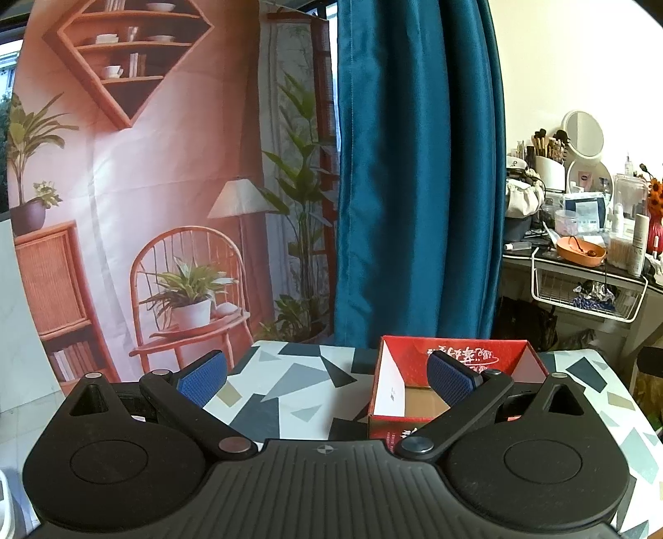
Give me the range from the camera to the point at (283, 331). That's 1.245 meters.
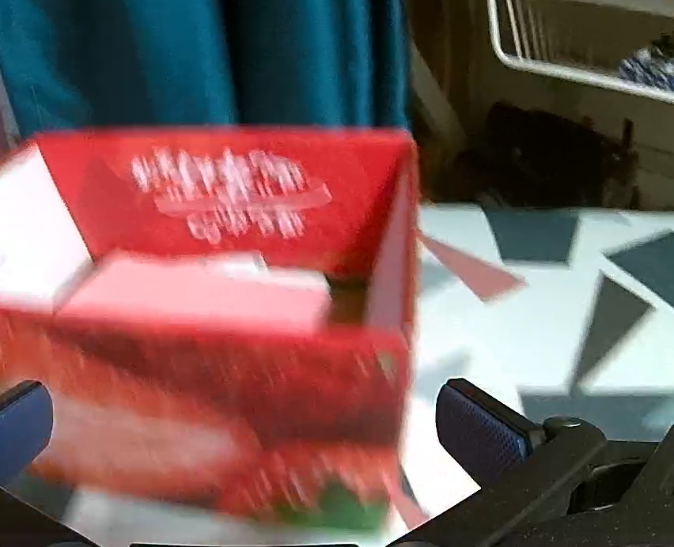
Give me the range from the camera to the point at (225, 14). That's 0.521 meters.
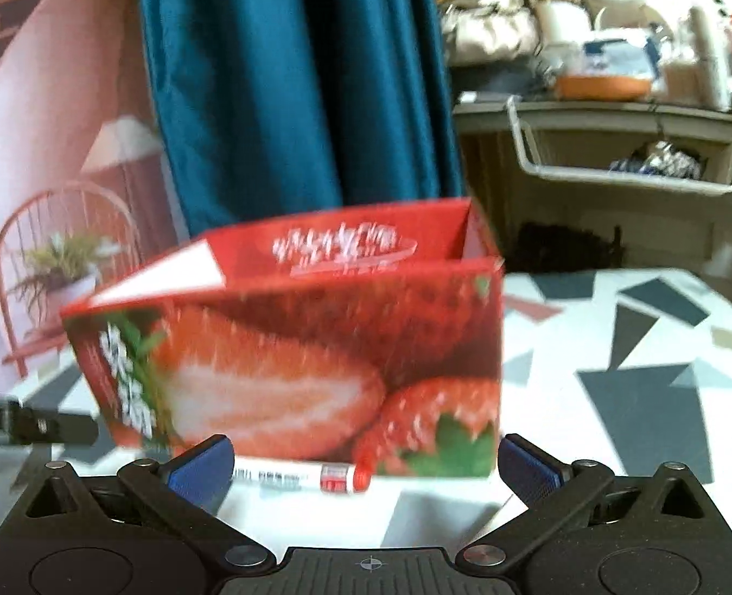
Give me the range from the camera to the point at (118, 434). That's 0.275 meters.
